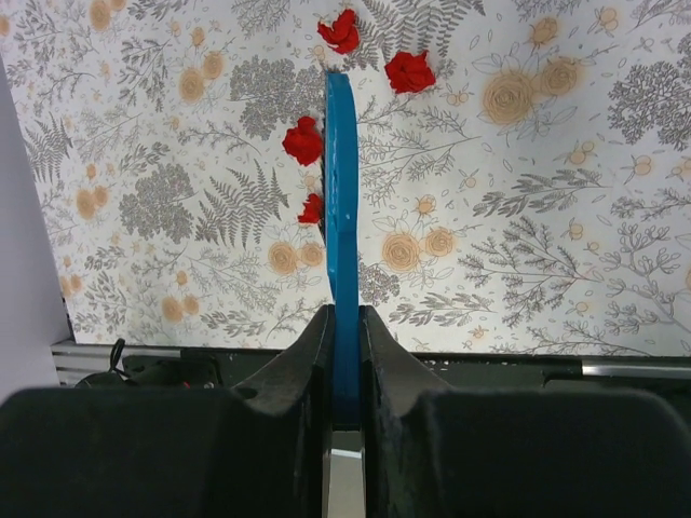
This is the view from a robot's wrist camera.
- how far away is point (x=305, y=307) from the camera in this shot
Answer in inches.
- About 19.7 inches
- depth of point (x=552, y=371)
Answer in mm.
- About 392 millimeters
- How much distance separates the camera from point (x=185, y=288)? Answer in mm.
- About 583 millimeters
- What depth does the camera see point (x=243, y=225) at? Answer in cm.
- About 51.7 centimeters
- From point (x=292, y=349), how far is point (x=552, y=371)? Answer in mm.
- About 361 millimeters
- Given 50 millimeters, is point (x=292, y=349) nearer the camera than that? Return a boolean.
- False
